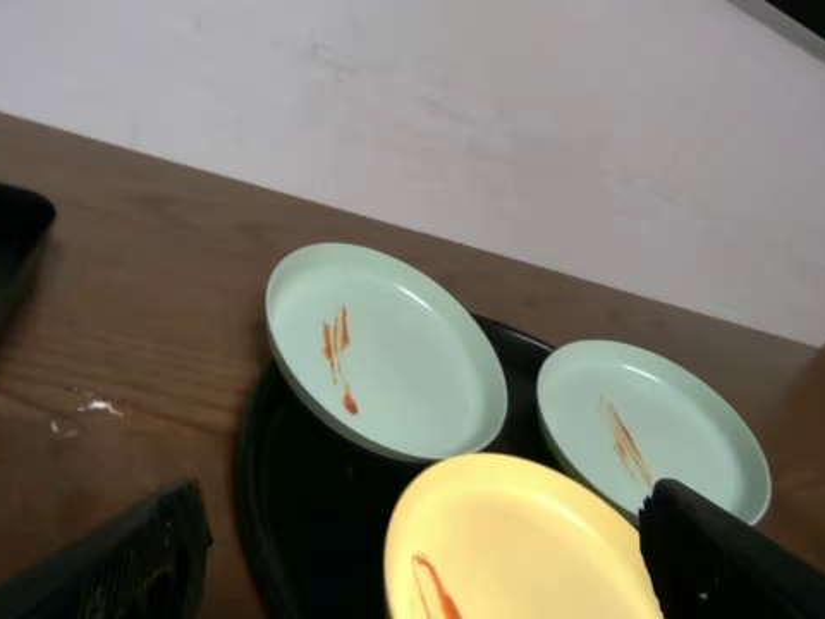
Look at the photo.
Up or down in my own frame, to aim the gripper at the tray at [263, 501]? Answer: Down.
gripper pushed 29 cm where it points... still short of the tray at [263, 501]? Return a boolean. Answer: False
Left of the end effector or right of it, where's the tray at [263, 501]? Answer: Left.
